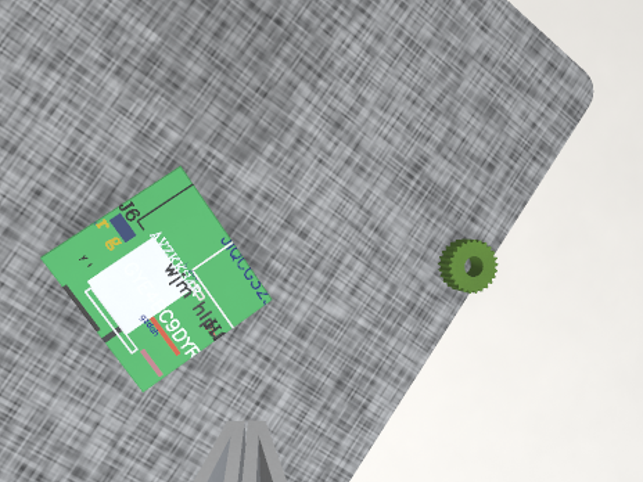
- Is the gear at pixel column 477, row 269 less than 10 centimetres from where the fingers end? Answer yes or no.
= no
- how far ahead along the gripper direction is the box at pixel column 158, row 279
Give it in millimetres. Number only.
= 131
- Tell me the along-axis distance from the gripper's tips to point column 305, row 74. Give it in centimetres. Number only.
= 21.6
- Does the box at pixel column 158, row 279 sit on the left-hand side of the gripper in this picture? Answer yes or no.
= yes
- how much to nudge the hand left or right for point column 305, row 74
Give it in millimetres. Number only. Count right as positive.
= +27
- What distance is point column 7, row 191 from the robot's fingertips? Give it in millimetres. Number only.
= 226
